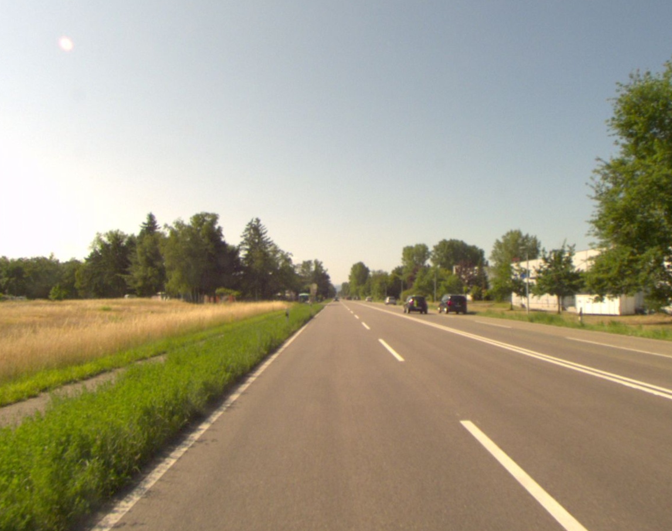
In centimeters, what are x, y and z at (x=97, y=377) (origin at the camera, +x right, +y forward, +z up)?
(-536, 1178, -253)

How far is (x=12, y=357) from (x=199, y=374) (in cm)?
454

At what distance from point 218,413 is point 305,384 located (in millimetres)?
2657

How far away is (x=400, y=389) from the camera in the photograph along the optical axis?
357 inches

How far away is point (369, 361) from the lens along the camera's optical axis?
13064mm

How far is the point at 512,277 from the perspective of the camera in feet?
206

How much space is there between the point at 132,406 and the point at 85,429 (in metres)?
0.81

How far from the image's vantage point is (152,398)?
22.2ft

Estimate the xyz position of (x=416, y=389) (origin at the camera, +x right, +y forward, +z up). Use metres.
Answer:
(1.36, 8.99, -2.14)

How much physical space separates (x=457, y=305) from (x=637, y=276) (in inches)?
589

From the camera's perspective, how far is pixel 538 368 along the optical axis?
1095 cm

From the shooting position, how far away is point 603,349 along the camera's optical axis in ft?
49.5

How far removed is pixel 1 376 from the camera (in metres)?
9.90

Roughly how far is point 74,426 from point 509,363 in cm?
933

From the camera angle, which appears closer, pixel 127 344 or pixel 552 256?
pixel 127 344

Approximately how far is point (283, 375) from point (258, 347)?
2.51 m

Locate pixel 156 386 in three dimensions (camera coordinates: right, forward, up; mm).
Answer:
(-2530, 7384, -1708)

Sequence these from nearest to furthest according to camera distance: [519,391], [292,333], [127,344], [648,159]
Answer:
[519,391] → [127,344] → [292,333] → [648,159]

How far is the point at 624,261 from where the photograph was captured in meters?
29.9

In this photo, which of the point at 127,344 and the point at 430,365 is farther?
the point at 127,344

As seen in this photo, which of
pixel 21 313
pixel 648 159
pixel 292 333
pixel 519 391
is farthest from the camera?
pixel 21 313

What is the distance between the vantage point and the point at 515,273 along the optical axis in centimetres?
6294

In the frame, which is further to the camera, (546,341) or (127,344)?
(546,341)
